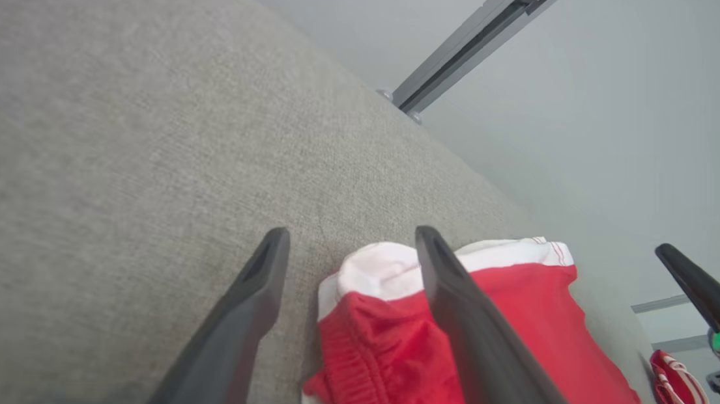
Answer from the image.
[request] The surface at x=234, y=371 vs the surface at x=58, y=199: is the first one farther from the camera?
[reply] no
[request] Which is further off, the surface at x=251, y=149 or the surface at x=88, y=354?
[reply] The surface at x=251, y=149 lies farther out.
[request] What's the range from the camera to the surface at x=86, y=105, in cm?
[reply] 11.6cm from the camera.
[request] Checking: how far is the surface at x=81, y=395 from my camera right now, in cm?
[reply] I'd estimate 7.9cm.
